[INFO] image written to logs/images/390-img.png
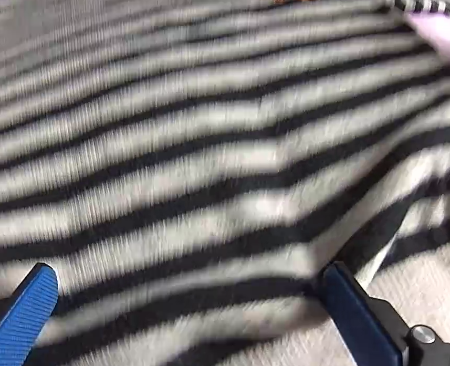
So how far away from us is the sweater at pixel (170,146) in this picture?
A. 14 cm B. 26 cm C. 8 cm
A
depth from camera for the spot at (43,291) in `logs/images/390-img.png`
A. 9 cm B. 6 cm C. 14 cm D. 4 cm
A
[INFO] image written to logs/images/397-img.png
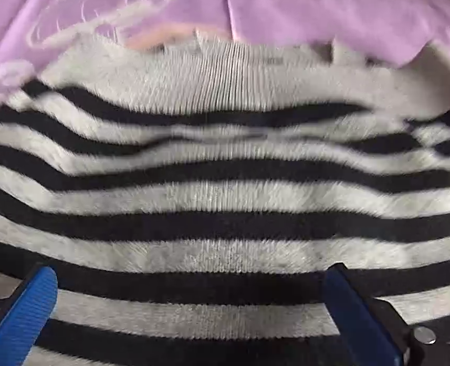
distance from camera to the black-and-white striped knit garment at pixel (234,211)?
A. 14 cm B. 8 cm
A
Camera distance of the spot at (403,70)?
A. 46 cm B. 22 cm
B
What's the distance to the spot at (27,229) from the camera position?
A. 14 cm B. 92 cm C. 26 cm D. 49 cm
A
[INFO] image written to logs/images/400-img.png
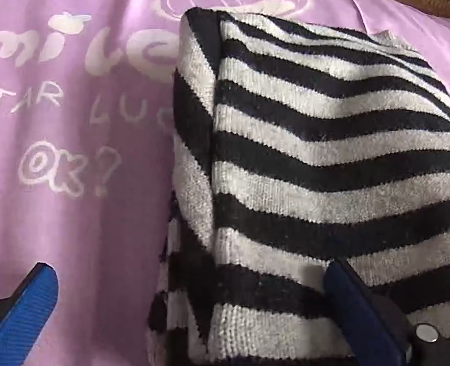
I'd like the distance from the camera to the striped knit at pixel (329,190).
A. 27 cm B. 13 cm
B
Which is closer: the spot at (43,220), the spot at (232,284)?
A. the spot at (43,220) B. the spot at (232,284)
B
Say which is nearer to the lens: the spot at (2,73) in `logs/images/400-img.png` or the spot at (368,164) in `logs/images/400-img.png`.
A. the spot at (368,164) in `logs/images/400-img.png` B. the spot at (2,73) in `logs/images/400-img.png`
A
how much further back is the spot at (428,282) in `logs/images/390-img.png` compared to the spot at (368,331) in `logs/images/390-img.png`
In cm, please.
4 cm
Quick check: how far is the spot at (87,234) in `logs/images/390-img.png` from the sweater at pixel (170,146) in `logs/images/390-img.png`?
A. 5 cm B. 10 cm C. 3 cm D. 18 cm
A
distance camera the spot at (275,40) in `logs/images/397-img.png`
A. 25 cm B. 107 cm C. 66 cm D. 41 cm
A
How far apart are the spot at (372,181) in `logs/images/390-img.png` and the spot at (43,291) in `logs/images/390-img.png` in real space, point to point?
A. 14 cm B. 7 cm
A
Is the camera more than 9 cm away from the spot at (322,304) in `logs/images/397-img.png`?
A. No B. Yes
B
